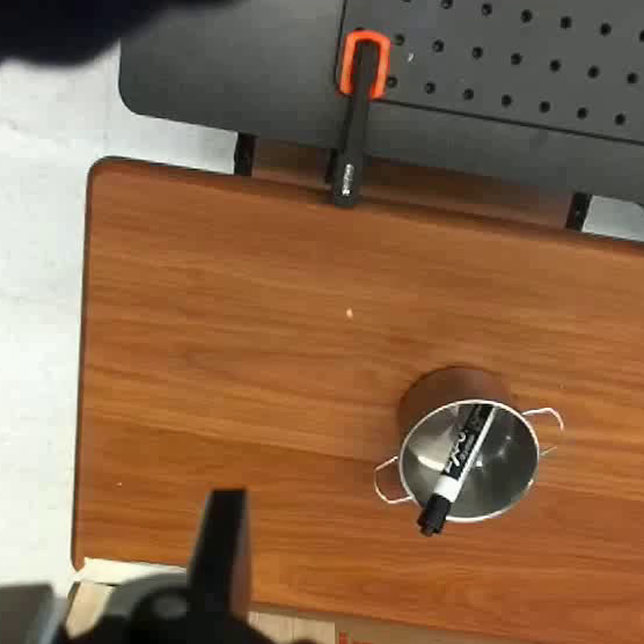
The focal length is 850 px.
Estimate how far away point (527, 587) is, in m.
0.709
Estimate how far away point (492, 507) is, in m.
0.631
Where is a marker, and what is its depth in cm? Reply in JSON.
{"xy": [481, 415], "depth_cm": 62.3}
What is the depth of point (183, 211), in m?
0.585
